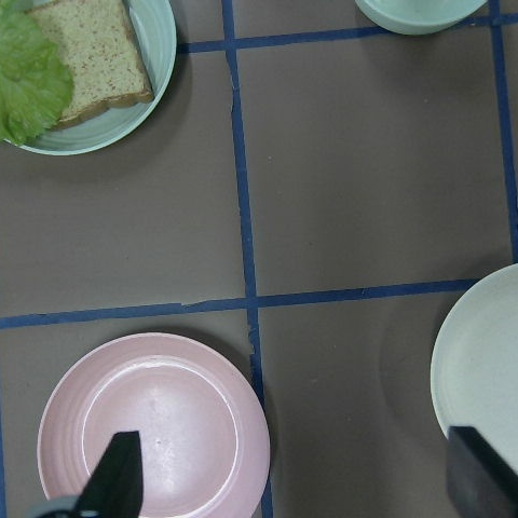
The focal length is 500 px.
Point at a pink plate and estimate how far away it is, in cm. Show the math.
Location: (161, 385)
Opposite edges: (40, 425), (266, 425)
Span in pixels = 266 − 40 = 226 px
Physical span ≈ 19.8 cm
Depth = focal length × physical span / span in pixels = 500 × 19.8 / 226 = 43.8 cm
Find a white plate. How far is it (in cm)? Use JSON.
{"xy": [514, 350], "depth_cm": 44.1}
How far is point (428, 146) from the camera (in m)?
0.459
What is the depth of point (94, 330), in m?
0.464
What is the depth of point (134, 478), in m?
0.139
